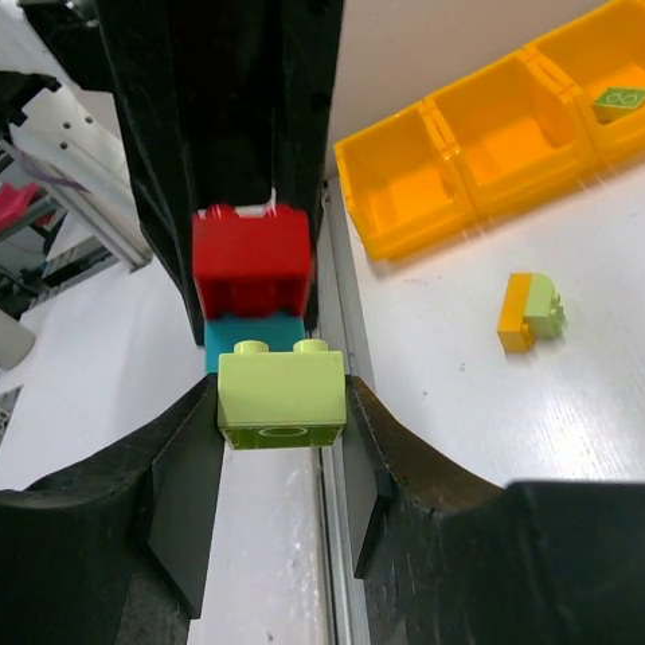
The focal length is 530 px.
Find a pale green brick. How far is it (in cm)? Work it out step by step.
Position in the image: (280, 390)
Endpoints: (219, 395), (346, 392)
Size in pixels = sqrt((346 - 219)^2 + (395 - 392)^2) = 127 px
Real size ≈ 3.1 cm
Distance from the camera = focal length * real size / size in pixels = 530 * 3.1 / 127 = 12.9 cm
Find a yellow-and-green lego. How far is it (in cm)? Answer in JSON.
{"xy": [531, 313], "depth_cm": 43.2}
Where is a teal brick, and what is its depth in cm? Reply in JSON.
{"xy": [227, 333], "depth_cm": 16.5}
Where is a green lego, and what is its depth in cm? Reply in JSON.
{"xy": [621, 98], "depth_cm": 54.4}
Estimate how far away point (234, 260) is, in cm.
14.1
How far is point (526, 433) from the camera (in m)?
0.405
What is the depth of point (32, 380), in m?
0.835
